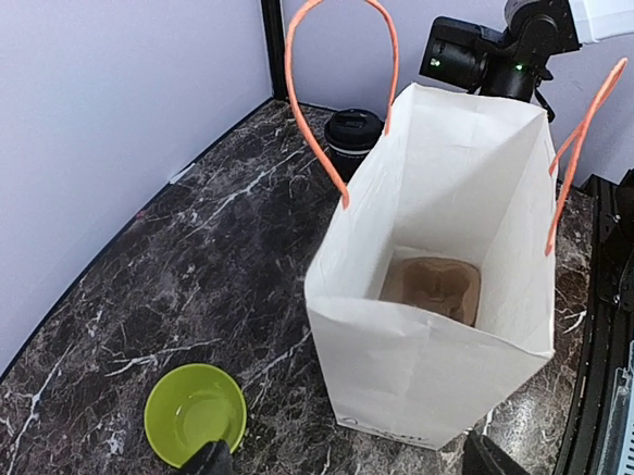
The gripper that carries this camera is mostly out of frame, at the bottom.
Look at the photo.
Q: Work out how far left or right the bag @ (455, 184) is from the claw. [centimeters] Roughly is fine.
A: It comes to 11 cm to the right.
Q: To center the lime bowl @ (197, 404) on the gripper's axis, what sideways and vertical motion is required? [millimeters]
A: It's 160 mm to the left and 208 mm down.
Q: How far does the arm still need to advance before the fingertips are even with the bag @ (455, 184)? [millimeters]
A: Estimated 281 mm.
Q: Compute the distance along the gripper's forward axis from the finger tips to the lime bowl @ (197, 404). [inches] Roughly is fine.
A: Close to 8 in.
